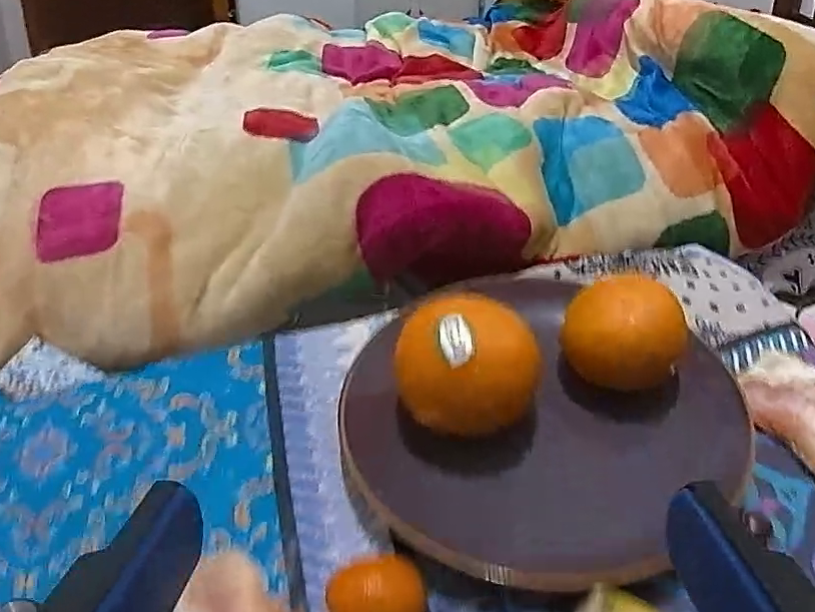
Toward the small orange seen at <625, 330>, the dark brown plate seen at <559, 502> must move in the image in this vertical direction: up.
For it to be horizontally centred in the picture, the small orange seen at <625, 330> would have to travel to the left.
